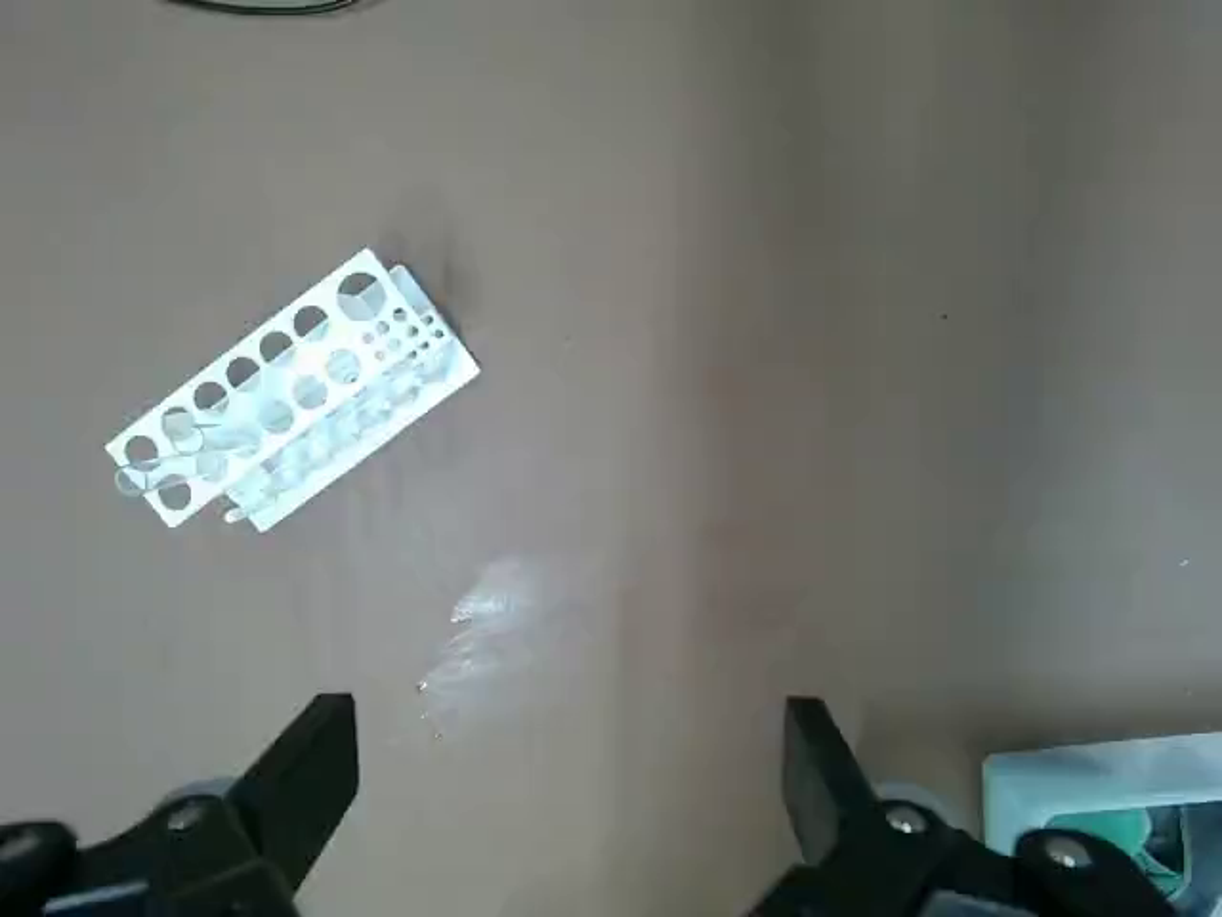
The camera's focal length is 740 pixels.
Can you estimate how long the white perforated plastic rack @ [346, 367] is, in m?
0.238

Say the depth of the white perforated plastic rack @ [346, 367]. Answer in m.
0.480

